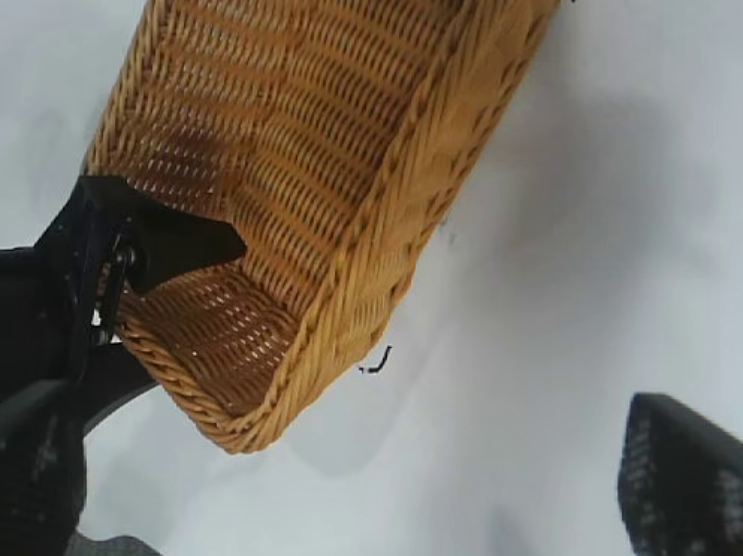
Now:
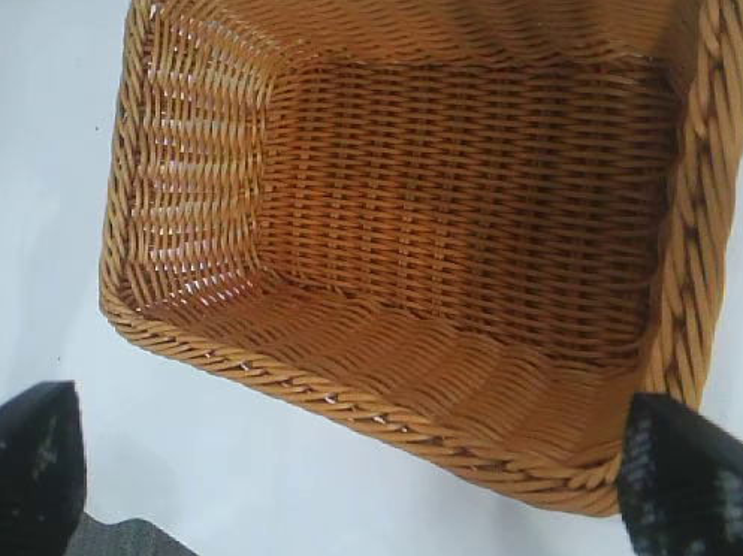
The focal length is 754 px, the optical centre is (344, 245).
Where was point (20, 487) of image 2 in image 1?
on the gripper
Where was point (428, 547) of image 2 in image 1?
out of view
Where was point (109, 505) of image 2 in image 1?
[98, 522]
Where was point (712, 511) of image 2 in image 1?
on the gripper
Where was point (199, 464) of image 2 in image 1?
[188, 480]
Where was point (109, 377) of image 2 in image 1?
hidden
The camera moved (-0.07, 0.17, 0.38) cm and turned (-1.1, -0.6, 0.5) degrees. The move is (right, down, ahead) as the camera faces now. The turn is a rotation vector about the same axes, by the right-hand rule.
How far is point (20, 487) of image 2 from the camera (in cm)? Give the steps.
In image 1: it moves with the camera, so can't triangulate
Estimated depth ≈ 9.9 cm
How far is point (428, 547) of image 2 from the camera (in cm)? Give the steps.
In image 1: out of view, so can't triangulate
Estimated depth ≈ 36.8 cm
